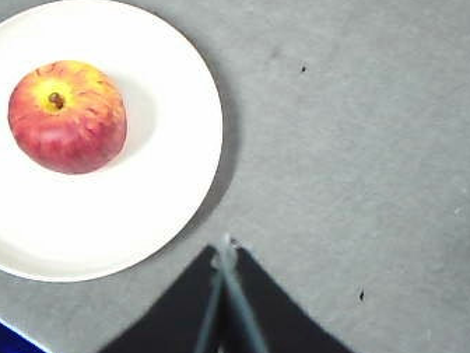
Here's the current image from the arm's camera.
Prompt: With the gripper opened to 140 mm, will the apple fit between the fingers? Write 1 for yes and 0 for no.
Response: 1

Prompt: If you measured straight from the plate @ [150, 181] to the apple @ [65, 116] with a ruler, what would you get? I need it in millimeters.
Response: Around 80 mm.

